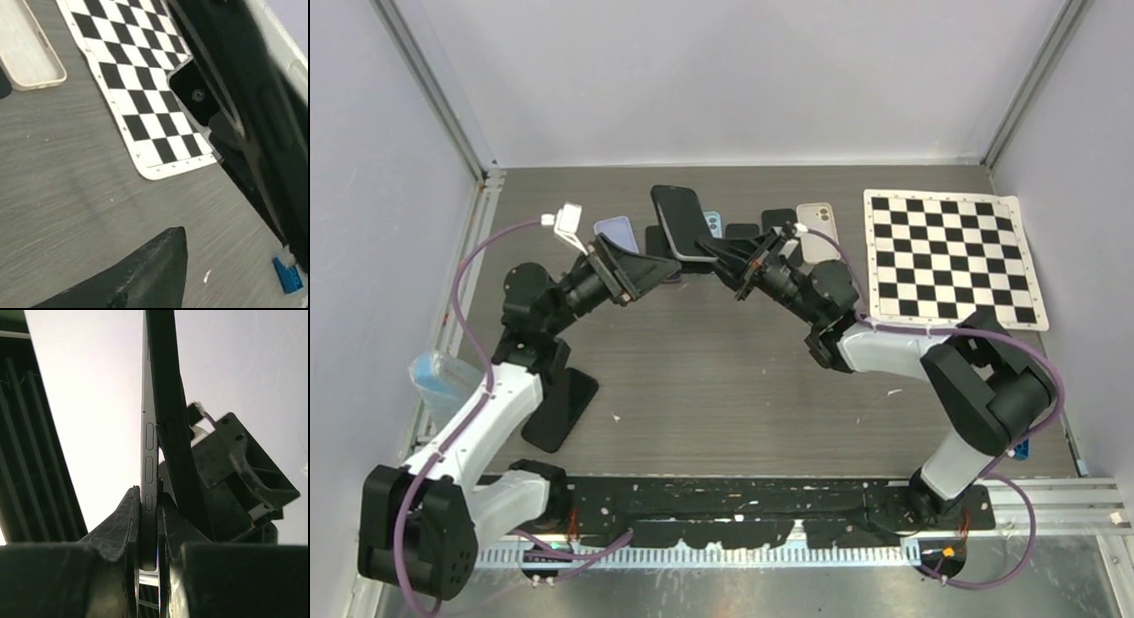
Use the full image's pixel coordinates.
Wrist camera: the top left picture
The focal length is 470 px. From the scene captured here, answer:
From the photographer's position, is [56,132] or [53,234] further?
[56,132]

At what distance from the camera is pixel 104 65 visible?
2.113 feet

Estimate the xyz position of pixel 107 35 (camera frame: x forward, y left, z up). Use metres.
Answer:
(0.687, 0.058, 0.164)

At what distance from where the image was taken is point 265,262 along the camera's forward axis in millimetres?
727

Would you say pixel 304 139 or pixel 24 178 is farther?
pixel 24 178

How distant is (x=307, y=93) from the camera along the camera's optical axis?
119 millimetres

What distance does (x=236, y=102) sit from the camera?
12.1cm

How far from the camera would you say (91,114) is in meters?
0.580

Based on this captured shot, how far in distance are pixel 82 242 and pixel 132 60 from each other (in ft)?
1.031

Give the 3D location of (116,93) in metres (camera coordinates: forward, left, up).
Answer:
(0.637, 0.043, 0.078)

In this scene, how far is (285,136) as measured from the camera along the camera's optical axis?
120 millimetres

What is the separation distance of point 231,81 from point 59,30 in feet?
1.720

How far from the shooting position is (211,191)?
0.702 m

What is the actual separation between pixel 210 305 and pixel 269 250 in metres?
0.218

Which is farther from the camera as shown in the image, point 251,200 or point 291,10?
point 291,10

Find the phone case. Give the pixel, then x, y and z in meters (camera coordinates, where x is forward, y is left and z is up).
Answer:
(247, 84), at (0.117, -0.024, 0.018)

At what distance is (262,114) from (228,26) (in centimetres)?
2.3

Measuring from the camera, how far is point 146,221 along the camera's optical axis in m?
0.562
